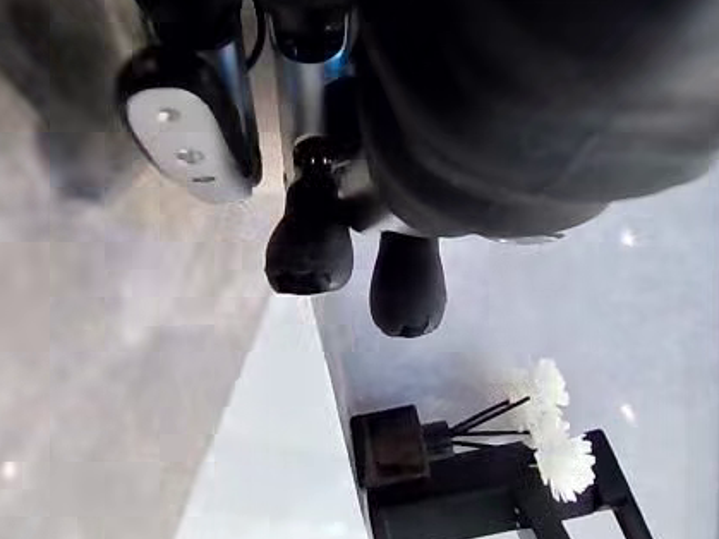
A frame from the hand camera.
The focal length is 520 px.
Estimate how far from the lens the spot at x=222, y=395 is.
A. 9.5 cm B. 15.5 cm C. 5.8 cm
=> B
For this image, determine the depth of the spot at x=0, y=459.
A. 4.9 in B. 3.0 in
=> B
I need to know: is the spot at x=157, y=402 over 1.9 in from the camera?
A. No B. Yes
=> B
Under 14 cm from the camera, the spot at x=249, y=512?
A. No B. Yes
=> A
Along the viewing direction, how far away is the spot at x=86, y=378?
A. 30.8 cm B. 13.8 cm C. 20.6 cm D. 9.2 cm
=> D
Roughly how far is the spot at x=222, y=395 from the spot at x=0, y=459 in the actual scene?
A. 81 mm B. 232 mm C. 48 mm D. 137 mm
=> A
